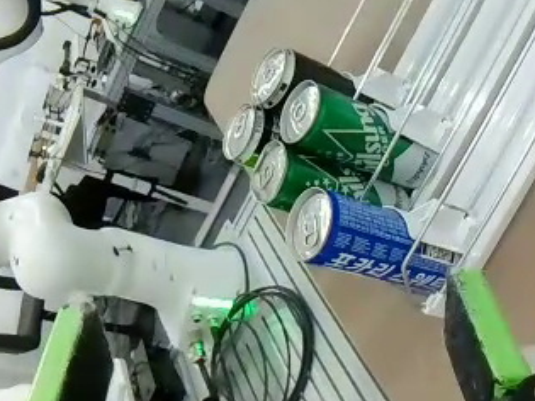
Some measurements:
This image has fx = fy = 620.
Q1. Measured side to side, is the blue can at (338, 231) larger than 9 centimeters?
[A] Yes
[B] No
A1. B

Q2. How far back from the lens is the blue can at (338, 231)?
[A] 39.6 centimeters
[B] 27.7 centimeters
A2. A

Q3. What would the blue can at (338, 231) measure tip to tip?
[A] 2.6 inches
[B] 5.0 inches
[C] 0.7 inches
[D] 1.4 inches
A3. B

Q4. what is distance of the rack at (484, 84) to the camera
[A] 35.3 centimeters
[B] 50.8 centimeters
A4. B

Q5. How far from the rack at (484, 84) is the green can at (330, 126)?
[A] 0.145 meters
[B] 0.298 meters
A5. A

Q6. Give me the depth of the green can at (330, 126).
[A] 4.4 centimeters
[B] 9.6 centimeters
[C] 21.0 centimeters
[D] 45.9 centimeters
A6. D

